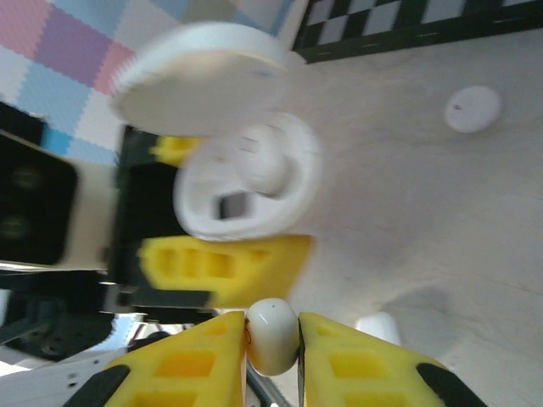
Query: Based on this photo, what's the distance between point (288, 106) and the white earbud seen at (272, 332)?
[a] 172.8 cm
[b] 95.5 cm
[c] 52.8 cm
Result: [c]
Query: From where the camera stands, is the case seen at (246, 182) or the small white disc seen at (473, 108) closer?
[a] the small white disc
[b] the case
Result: [b]
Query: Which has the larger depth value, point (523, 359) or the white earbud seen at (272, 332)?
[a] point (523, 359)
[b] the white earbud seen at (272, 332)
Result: [a]
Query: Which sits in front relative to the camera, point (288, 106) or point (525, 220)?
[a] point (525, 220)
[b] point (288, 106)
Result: [a]
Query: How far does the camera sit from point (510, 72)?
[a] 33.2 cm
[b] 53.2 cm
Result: [a]
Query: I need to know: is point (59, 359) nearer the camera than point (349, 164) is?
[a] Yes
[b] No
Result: [a]
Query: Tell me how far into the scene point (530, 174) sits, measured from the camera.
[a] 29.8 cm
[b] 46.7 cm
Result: [a]
